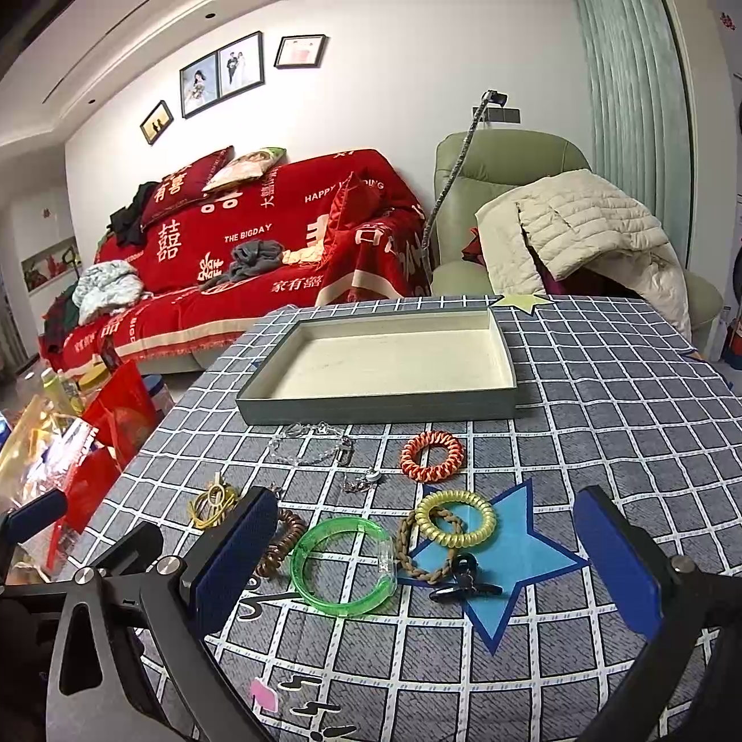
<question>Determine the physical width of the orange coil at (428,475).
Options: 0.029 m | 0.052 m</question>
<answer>0.052 m</answer>
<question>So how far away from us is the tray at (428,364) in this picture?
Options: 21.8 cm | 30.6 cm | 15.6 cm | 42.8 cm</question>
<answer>42.8 cm</answer>
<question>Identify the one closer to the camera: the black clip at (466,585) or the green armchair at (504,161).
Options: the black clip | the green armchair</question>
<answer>the black clip</answer>
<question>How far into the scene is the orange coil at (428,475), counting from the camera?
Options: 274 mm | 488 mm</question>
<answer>274 mm</answer>
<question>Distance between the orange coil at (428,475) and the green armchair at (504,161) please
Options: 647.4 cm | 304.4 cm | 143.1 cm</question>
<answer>143.1 cm</answer>
